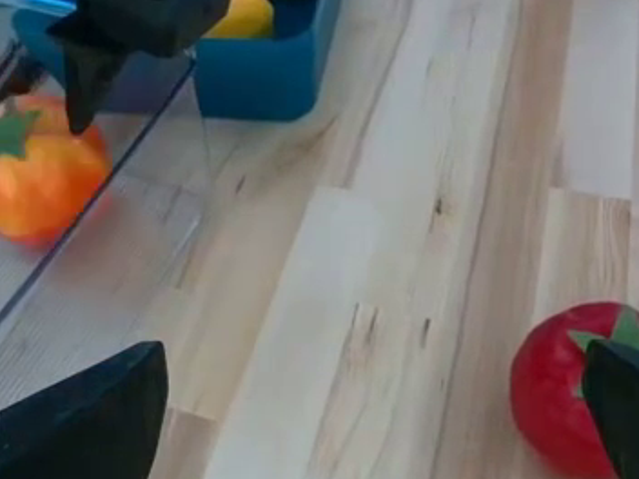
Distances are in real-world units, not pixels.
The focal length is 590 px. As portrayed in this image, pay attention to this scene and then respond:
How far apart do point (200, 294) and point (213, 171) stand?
0.087 meters

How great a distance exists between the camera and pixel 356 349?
289 mm

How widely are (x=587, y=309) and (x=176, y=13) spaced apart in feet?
0.631

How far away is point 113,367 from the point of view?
93mm

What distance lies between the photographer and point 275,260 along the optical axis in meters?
0.323

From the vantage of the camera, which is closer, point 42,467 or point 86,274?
point 42,467

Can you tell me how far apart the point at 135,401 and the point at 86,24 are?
0.632ft

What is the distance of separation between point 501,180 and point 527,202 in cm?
2.0

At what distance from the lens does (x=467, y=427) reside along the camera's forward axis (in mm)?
262

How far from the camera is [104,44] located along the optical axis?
0.234 m

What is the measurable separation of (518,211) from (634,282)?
69 millimetres

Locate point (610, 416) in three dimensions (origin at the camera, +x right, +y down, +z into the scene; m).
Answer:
(0.049, 0.030, 0.097)

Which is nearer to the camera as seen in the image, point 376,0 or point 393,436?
point 393,436

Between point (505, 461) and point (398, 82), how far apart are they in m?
0.247

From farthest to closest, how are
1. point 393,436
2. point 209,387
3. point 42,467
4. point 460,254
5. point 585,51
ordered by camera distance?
point 585,51
point 460,254
point 209,387
point 393,436
point 42,467

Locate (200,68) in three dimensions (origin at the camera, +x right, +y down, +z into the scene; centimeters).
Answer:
(-7.0, -10.0, 35.1)

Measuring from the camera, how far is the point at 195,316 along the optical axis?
307mm

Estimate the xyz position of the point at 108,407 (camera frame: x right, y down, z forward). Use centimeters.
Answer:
(-3.0, 2.4, 8.3)

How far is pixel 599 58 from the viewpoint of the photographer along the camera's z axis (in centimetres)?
39.0

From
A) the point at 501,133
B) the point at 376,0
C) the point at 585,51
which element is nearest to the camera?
the point at 501,133

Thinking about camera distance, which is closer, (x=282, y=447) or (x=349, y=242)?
(x=282, y=447)

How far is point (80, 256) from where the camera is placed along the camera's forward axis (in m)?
0.336

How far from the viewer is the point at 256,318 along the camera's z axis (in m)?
0.303
